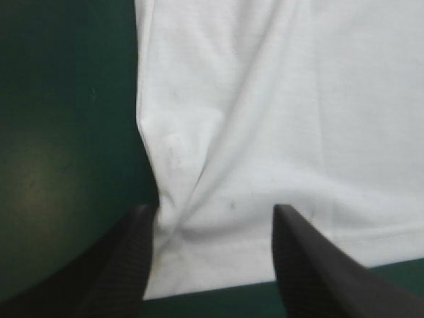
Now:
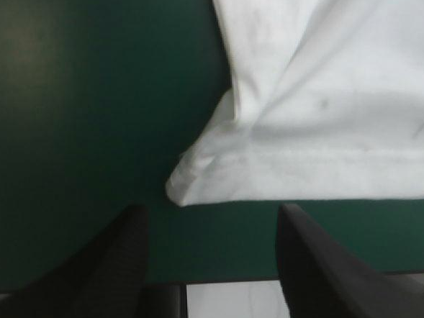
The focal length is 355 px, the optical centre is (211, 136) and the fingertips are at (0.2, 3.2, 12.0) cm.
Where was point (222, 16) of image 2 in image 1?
[149, 155]
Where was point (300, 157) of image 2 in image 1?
[227, 250]
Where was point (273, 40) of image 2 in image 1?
[182, 166]
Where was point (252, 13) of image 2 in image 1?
[167, 150]
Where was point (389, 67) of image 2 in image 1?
[274, 172]
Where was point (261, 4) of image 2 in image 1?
[173, 144]
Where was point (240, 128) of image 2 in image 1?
[163, 230]
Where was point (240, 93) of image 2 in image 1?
[162, 205]
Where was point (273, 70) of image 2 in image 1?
[183, 186]
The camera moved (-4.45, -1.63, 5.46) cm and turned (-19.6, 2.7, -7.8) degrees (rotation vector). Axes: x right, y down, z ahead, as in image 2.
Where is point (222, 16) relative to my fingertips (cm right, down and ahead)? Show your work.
Same point in image 1: (149, 155)
Lens distortion: small
Corrected for the turn = (149, 155) rotated by (19.6, -2.7, 7.8) degrees = (135, 20)
Disparity in x = 135 − 222 = -87 px
Pixels from centre = 135 − 211 = -76 px
Depth = (focal length × move right − pixels from centre × move ahead) ÷ disparity = (355 × (-4.45) − (-76) × 5.46) ÷ (-87) = (-1579.75 − (-414.96)) ÷ (-87) = -1164.79 ÷ (-87) = 13.4 cm
Right of the camera = (x − centre x) × depth ÷ focal length = (222 − 211) × 13.4 ÷ 355 = 0.4 cm
Down from the camera = (y − centre y) × depth ÷ focal length = (16 − 136) × 13.4 ÷ 355 = -4.5 cm
From the fingertips = (right, down, depth) − fingertips = (0.4, -4.5, 13.4) − (0.2, 3.2, 12.0) = (0.2, -7.7, 1.4) cm
Is that point where the fingertips would close? no
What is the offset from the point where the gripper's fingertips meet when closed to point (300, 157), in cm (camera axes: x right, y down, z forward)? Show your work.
Same point in image 1: (227, 250)
Lens distortion: small
Corrected for the turn = (227, 250) rotated by (19.6, -2.7, 7.8) degrees = (203, 125)
Disparity in x = 203 − 300 = -97 px
Pixels from centre = 203 − 211 = -8 px
Depth = (focal length × move right − pixels from centre × move ahead) ÷ disparity = (355 × (-4.45) − (-8) × 5.46) ÷ (-97) = (-1579.75 − (-43.68)) ÷ (-97) = -1536.07 ÷ (-97) = 15.8 cm
Right of the camera = (x − centre x) × depth ÷ focal length = (300 − 211) × 15.8 ÷ 355 = 4.0 cm
Down from the camera = (y − centre y) × depth ÷ focal length = (157 − 136) × 15.8 ÷ 355 = 0.9 cm
From the fingertips = (right, down, depth) − fingertips = (4.0, 0.9, 15.8) − (0.2, 3.2, 12.0) = (3.8, -2.3, 3.8) cm
Is that point where the fingertips would close? no
